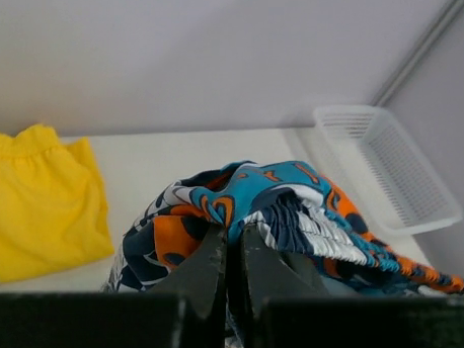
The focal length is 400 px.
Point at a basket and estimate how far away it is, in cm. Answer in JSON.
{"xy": [401, 189], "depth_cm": 100.1}
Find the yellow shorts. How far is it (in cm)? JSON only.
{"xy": [31, 196], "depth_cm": 64.3}
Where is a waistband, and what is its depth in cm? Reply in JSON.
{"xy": [36, 139], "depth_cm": 70.2}
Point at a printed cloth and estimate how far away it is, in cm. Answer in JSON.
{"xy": [302, 214], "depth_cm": 15.4}
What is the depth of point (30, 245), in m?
0.601
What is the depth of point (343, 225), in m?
0.167
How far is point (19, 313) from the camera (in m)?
0.034
